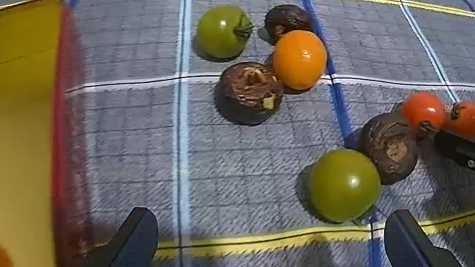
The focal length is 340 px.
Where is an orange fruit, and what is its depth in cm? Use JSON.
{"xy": [300, 54], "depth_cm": 20.7}
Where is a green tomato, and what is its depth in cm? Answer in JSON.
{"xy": [344, 180], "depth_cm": 15.9}
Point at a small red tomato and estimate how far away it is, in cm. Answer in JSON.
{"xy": [424, 110], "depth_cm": 20.1}
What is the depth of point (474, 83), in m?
0.26
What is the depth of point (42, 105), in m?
0.19
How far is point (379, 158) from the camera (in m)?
0.18
